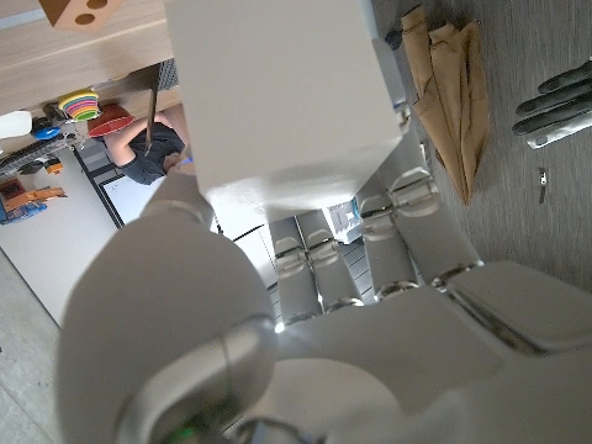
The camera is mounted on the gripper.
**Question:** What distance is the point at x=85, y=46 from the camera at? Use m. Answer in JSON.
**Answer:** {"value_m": 0.42}

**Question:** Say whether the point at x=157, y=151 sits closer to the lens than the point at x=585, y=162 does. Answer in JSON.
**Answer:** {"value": false}

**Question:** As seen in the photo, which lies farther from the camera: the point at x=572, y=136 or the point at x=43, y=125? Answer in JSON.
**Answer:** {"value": "point at x=572, y=136"}

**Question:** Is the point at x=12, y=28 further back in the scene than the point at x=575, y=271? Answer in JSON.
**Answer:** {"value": false}

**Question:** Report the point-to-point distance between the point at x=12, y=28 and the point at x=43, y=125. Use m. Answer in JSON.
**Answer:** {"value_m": 0.57}

